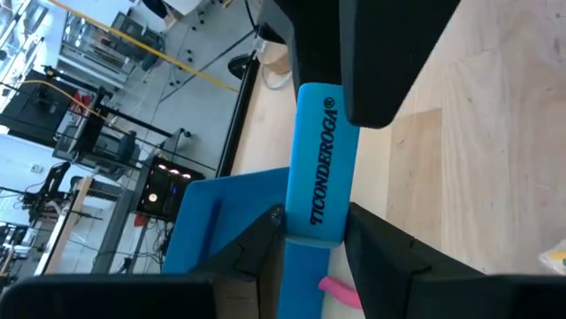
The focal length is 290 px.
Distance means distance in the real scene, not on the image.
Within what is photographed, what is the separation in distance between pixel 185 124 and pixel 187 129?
156mm

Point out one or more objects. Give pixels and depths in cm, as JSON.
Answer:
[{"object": "light-blue oblong block", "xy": [318, 164], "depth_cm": 9.9}]

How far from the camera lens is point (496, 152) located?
21.4 cm

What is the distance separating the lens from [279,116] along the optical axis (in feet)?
1.49

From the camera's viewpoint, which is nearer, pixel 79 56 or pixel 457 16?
pixel 457 16

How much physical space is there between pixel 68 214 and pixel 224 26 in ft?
9.82

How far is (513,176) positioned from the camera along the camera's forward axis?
20.1cm

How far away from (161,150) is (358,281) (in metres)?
3.59

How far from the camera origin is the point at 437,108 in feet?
0.86

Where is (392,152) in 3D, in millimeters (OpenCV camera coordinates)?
(105, -9, 281)

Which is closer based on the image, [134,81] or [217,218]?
[217,218]

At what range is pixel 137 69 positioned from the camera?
441.5 cm

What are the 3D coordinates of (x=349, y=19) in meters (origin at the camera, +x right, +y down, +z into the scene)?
(0.017, -0.037, 0.075)

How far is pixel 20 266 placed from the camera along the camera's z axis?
306.1 centimetres

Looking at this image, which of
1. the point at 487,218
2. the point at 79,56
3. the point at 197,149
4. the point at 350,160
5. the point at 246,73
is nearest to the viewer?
the point at 350,160

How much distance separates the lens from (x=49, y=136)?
2.74 metres

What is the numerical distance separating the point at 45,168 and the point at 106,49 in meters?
1.90

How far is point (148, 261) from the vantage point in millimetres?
2614
